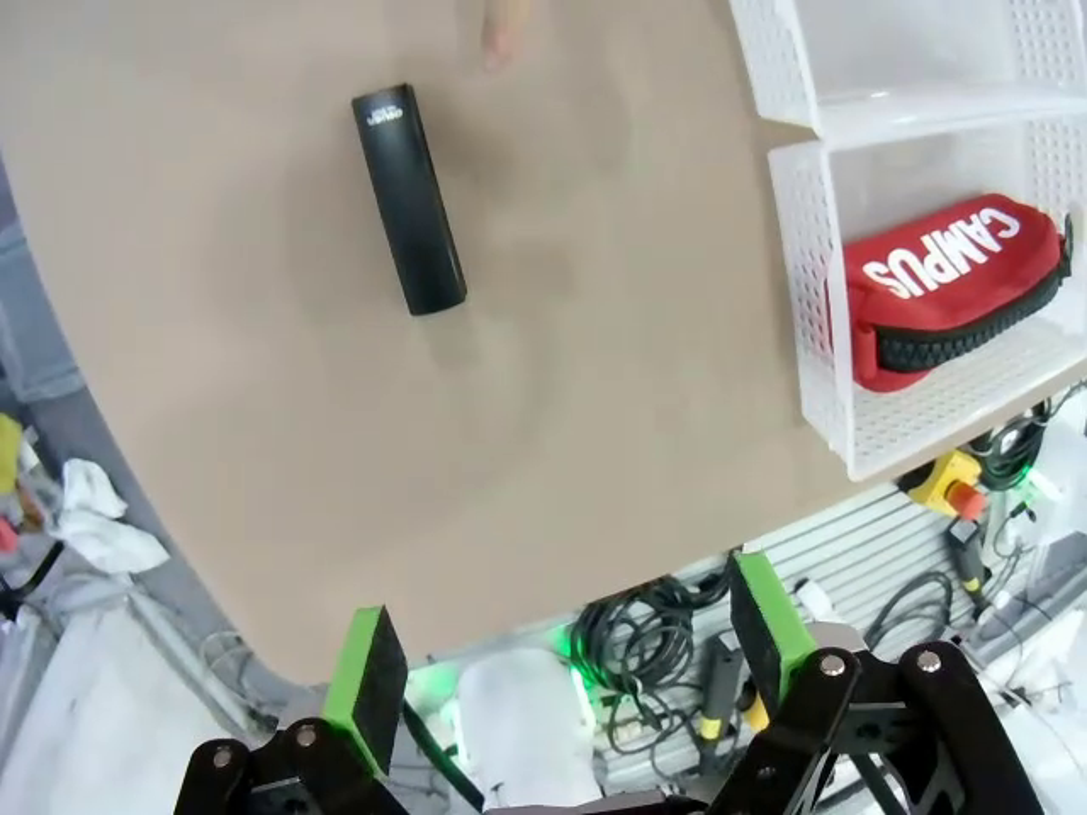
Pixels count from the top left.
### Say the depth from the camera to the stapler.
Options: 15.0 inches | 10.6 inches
10.6 inches

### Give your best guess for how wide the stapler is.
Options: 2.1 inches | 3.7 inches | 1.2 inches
1.2 inches

